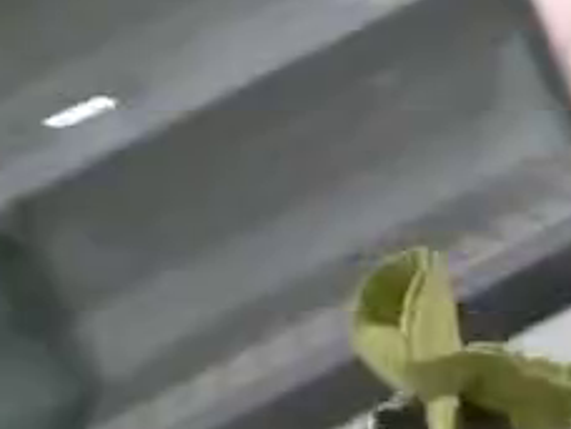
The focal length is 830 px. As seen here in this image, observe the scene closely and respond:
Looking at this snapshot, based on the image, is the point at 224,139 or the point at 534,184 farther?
the point at 224,139

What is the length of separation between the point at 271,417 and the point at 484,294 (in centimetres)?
41.2

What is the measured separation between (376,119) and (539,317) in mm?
436

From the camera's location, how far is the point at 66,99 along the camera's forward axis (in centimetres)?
139.7

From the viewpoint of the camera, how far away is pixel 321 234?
4.568 feet

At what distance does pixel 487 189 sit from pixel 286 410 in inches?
19.52

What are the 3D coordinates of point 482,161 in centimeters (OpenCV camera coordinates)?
(33.6, -9.0, 137.9)

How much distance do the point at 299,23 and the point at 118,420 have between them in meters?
0.590

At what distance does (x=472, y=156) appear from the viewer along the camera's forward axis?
1378 mm

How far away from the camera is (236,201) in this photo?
4.546 feet

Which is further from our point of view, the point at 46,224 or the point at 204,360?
the point at 46,224

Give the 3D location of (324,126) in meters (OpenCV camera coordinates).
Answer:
(0.068, -0.145, 1.372)

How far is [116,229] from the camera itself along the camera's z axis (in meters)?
1.390

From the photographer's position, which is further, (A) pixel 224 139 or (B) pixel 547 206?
(A) pixel 224 139

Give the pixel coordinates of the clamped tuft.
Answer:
[454,352]

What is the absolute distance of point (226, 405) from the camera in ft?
3.446

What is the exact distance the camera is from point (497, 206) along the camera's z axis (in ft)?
3.992

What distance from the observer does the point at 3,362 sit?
117.3cm
